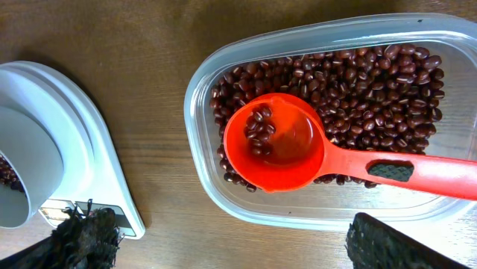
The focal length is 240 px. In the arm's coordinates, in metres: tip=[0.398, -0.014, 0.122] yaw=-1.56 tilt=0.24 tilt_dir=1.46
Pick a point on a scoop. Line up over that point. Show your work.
Scoop: at (305, 158)
Where the gripper would land: (262, 143)
Error right in the image ~ 0.028 m
Error up in the image ~ -0.003 m
Image right, in the arm's axes = (cos(yaw), sin(yaw)) = (cos(-1.56), sin(-1.56)) = (0.011, -1.000)
Image up, in the arm's axes = (-sin(yaw), cos(yaw)) = (1.000, 0.011)
Move = error right * image right + error up * image up = 0.028 * (0.011, -1.000) + (-0.003) * (1.000, 0.011) = (-0.003, -0.028) m
New position = tip + move = (0.398, -0.014) + (-0.003, -0.028) = (0.395, -0.042) m
Distance to move = sqrt((-0.003)**2 + (-0.028)**2) = 0.028 m
Already lined up (within 0.02 m)? 0.028 >= 0.02, so no
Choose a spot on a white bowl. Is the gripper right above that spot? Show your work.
White bowl: at (28, 149)
Where the gripper would land: (262, 143)
Error right in the image ~ -0.197 m
Error up in the image ~ -0.024 m
Image right, in the arm's axes = (cos(yaw), sin(yaw)) = (cos(-1.56), sin(-1.56)) = (0.011, -1.000)
Image up, in the arm's axes = (-sin(yaw), cos(yaw)) = (1.000, 0.011)
Move = error right * image right + error up * image up = -0.197 * (0.011, -1.000) + (-0.024) * (1.000, 0.011) = (-0.026, 0.197) m
New position = tip + move = (0.398, -0.014) + (-0.026, 0.197) = (0.372, 0.183) m
Distance to move = sqrt((-0.026)**2 + 0.197**2) = 0.199 m
Lined up (within 0.02 m)? 0.199 >= 0.02, so no
